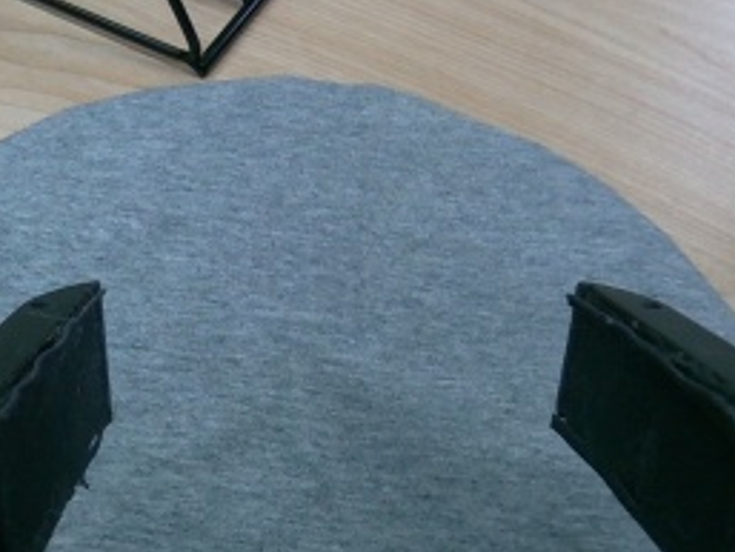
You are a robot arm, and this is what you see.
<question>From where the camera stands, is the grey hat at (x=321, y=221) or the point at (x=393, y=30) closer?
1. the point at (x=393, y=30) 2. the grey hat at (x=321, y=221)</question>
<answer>2</answer>
